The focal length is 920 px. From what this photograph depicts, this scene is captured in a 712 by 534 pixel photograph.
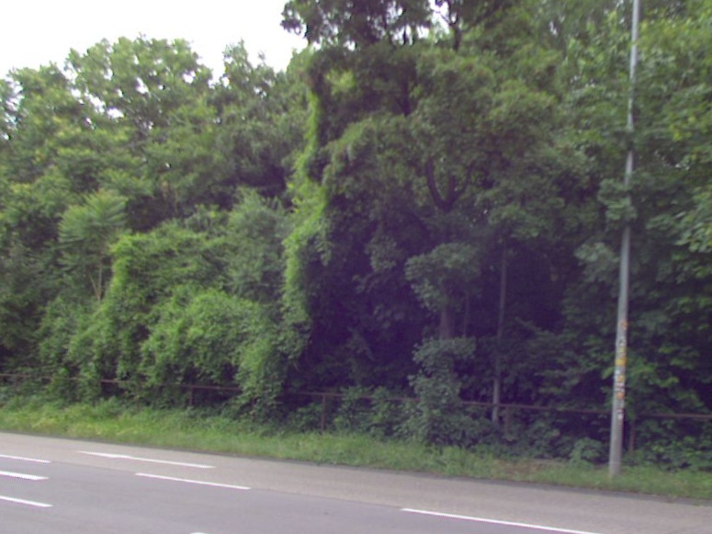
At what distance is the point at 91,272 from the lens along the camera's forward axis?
1214 inches

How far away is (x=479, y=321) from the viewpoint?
59.4 feet

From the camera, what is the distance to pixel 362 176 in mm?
15847

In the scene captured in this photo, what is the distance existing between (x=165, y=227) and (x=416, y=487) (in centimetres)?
1515

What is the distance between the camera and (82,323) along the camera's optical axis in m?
28.3

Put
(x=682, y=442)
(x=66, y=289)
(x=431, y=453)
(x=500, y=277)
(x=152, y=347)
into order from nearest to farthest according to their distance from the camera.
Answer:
(x=682, y=442) < (x=431, y=453) < (x=500, y=277) < (x=152, y=347) < (x=66, y=289)

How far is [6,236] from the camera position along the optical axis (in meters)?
32.7

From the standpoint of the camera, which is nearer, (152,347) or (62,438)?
(62,438)

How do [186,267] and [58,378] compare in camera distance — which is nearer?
[186,267]

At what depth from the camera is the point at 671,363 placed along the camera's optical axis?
14.5m

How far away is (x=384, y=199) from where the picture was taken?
64.9 ft

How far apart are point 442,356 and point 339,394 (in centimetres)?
246

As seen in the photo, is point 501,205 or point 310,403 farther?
point 310,403

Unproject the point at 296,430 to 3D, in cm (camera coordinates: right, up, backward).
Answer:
(-133, -353, -2022)

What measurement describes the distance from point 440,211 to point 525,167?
3.90 m

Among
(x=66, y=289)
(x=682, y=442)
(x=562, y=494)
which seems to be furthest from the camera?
(x=66, y=289)

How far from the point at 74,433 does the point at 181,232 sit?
20.1 feet

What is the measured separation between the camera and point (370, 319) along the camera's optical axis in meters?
22.1

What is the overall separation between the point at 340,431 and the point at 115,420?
753 centimetres

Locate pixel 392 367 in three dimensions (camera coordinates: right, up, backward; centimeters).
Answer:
(82, -214, -2006)

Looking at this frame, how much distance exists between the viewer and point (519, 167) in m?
14.8

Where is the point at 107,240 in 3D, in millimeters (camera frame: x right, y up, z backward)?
(-7959, 786, -29899)

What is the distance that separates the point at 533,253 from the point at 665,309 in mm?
4127
